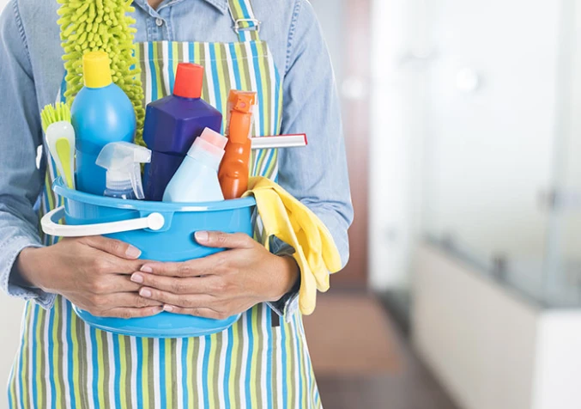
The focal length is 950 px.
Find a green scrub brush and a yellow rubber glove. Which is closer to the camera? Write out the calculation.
Green scrub brush: at (60, 140), depth ≈ 122.9 cm
Yellow rubber glove: at (299, 237), depth ≈ 137.6 cm
Depths: 122.9 < 137.6
Answer: green scrub brush
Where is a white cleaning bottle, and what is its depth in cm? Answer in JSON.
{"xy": [199, 171], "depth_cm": 121.0}
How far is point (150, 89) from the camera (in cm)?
152.8
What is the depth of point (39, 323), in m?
1.581
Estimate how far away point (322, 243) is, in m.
1.370
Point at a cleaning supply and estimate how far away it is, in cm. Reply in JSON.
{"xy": [99, 120], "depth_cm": 121.8}
